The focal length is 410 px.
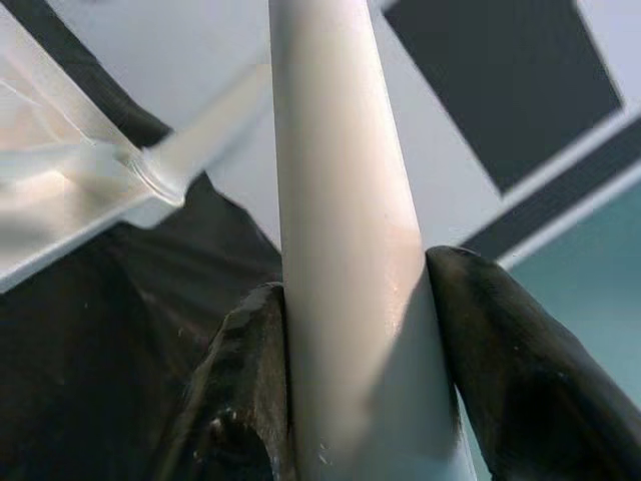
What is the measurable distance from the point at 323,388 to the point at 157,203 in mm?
313

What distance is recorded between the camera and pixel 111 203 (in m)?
0.312

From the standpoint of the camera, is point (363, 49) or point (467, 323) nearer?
point (467, 323)

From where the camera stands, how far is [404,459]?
69 mm

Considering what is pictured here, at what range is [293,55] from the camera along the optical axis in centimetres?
10.8

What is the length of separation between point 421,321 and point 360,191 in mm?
30

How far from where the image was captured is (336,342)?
7.7 cm

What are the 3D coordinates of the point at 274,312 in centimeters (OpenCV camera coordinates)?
(-0.9, 1.5, 8.0)

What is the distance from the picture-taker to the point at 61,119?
303mm

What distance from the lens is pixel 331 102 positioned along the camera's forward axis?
10.0 centimetres

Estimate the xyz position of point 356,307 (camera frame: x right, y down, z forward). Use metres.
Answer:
(0.007, 0.014, 0.078)

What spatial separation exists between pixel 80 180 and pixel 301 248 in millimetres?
278

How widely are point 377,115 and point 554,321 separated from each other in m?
0.062

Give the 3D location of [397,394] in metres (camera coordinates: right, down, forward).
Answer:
(0.014, 0.028, 0.072)

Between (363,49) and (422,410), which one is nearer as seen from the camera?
(422,410)

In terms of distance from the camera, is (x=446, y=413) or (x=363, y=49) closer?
(x=446, y=413)

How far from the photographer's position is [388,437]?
0.228 ft

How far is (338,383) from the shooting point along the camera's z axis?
74mm

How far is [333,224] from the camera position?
0.086 metres

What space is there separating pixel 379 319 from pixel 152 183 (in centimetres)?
32.2
